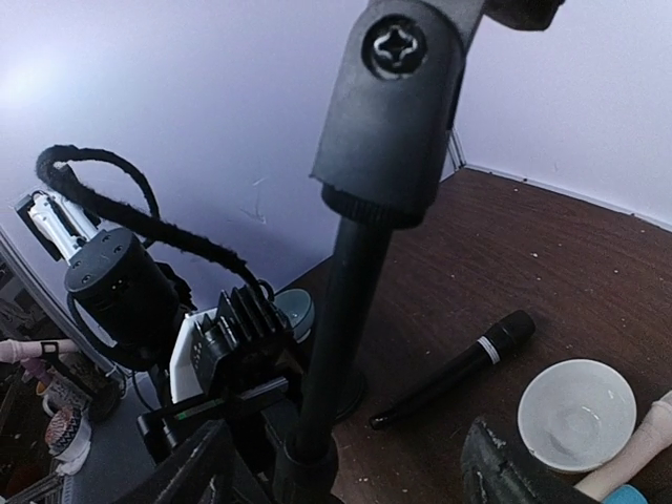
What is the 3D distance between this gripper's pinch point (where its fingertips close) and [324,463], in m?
0.023

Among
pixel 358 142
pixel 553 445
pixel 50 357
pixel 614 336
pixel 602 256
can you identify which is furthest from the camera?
pixel 50 357

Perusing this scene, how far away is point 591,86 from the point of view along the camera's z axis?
43.9cm

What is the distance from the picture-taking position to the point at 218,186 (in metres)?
0.697

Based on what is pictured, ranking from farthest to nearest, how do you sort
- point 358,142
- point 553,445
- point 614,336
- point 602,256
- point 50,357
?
point 50,357
point 602,256
point 614,336
point 553,445
point 358,142

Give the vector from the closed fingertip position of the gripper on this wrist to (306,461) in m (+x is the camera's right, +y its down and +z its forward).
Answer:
(-0.013, 0.016, 0.012)

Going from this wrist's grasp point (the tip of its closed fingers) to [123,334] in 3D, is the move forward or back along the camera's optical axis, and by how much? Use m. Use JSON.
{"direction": "forward", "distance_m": 0.106}

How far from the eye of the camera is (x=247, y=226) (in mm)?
748

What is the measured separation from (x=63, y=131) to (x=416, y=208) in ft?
2.457

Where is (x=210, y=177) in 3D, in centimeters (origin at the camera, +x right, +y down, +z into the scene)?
(-26.6, -14.6, 68.3)

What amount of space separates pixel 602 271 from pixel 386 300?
1.156 feet

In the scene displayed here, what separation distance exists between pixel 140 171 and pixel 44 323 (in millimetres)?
832

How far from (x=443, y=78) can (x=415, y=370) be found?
45.3 cm

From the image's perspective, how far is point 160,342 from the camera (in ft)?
0.692

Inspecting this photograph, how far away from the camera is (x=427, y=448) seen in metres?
0.355

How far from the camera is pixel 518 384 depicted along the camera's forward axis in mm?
367

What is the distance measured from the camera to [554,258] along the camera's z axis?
0.491m

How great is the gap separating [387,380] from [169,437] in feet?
1.180

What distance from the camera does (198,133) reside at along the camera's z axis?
64.3 centimetres

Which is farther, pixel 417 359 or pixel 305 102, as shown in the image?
pixel 305 102

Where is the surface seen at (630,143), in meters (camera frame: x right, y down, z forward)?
(0.468, -0.172, 0.425)

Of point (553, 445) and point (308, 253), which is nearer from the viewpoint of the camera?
point (553, 445)

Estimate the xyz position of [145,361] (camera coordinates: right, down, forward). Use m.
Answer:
(-0.134, 0.077, 0.211)

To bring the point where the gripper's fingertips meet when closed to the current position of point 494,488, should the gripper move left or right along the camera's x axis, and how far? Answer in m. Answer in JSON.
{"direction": "right", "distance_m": 0.035}

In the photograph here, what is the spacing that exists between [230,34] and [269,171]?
304 mm

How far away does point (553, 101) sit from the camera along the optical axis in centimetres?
52.9

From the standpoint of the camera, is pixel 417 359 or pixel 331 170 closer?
pixel 331 170
